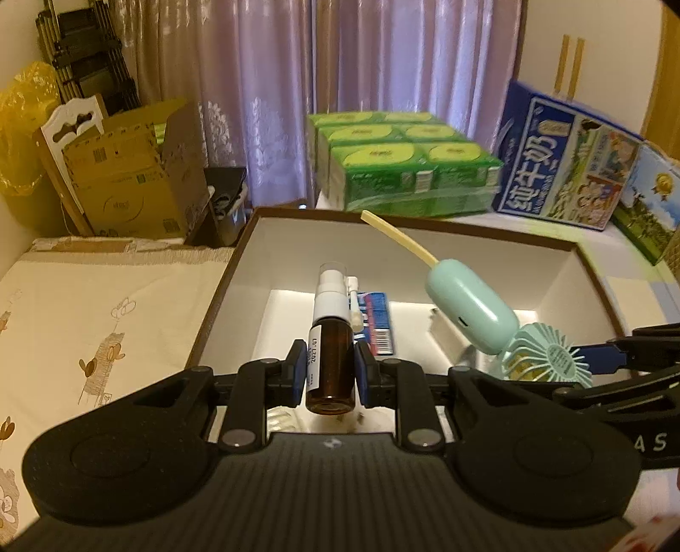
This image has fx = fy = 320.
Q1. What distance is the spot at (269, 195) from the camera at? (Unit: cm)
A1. The depth is 164.6cm.

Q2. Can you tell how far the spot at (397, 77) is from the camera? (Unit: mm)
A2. Around 1189mm.

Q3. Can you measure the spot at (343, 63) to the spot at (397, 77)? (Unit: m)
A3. It comes to 0.246m.

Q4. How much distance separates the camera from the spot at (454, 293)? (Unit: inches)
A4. The depth is 7.0in.

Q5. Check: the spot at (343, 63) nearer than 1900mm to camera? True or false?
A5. True.

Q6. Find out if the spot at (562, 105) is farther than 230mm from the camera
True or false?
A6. True.

